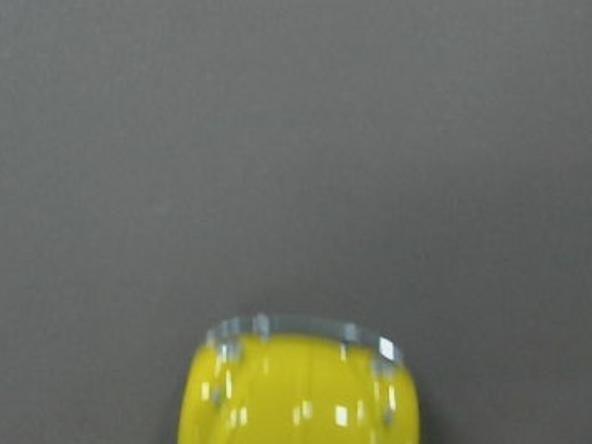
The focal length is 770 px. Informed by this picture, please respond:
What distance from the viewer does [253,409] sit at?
0.501 feet

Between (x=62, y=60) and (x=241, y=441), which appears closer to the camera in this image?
(x=241, y=441)

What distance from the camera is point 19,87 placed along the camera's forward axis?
194mm

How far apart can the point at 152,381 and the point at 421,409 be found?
2.51 inches

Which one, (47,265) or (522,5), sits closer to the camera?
(47,265)

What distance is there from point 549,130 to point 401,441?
9.3 cm

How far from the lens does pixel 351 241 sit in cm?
19.3

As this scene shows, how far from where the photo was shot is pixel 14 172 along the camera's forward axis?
0.189 m

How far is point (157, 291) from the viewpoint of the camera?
0.186m

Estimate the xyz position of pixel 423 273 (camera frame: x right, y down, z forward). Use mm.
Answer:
(31, 13, 193)

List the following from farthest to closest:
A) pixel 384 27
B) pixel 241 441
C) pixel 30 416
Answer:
pixel 384 27
pixel 30 416
pixel 241 441

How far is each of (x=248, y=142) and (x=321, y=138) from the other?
1.9 cm

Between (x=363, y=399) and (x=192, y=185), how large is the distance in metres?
0.069

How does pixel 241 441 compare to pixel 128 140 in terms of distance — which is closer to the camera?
pixel 241 441

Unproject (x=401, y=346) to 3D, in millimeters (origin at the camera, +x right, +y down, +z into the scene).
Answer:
(25, 30, 188)

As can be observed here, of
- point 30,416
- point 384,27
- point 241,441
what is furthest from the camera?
point 384,27

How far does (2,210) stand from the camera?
18.7 centimetres

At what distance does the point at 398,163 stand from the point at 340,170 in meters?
0.015

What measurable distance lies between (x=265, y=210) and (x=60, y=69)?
0.064 meters

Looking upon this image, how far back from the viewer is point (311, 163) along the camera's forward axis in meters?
0.196

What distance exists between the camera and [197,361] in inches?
6.55

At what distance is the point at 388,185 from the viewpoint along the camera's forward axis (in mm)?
197

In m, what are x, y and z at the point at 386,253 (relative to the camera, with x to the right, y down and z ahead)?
(0.022, 0.008, 0.193)
